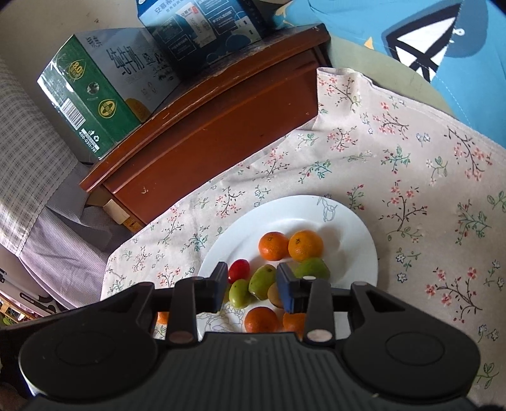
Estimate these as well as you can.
In a right-to-left scan of the image, is the white plate at column 348, row 221 met after or before the midpoint? Format: JSON
Answer: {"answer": "before"}
Which way should the gripper drift, left or right, to steer clear of the white plate at column 348, row 221? Format: JSON
Answer: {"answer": "left"}
